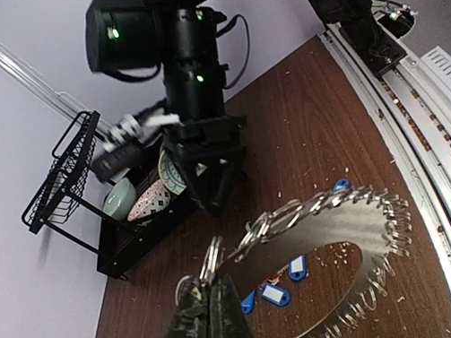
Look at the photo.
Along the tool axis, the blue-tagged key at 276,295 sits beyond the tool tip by 16.2 cm.
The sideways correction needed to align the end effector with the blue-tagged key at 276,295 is 8.7 cm right.
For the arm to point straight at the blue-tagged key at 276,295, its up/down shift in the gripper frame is 25.1 cm down.
